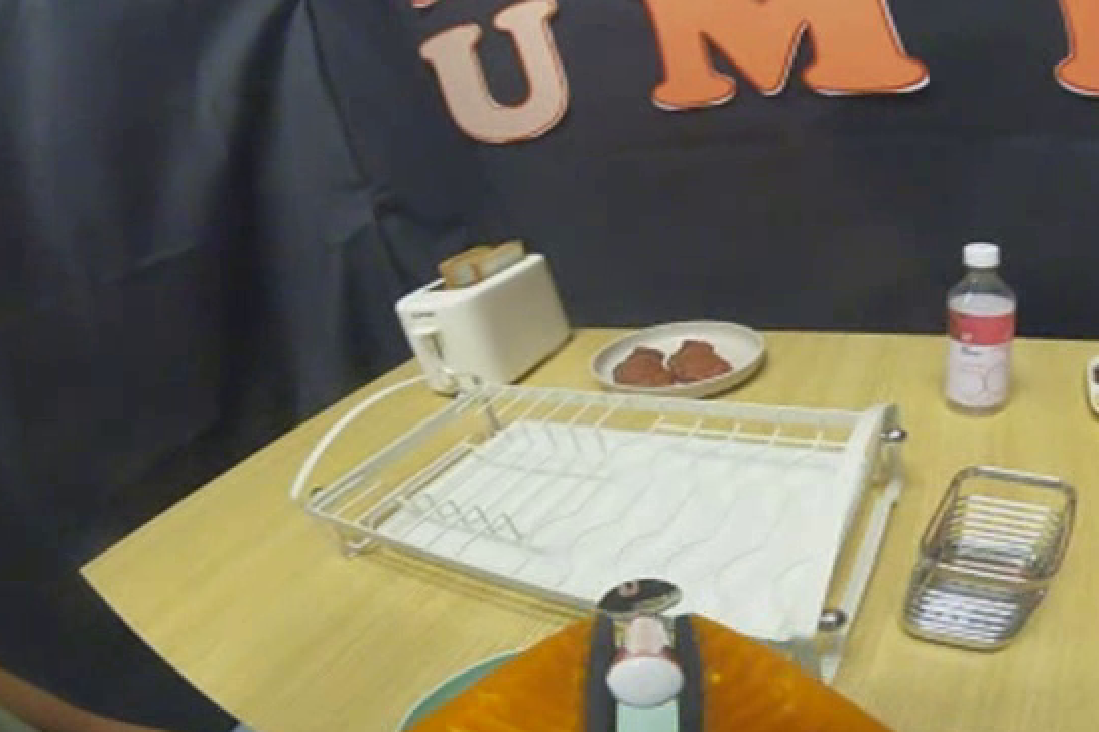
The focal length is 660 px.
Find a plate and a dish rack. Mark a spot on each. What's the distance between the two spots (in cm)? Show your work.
Plate: pixel (737, 343), depth ~ 81.1 cm
Dish rack: pixel (557, 495), depth ~ 57.8 cm
Gap in the image plane ~ 26.5 cm
Depth gap = 81.1 - 57.8 = 23.3 cm
Straight-line distance = sqrt(gap in the image plane**2 + depth gap**2) = sqrt(26.5**2 + 23.3**2) = 35.3 cm
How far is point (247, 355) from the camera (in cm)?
109.5
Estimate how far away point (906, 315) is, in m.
0.873
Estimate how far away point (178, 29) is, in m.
0.794
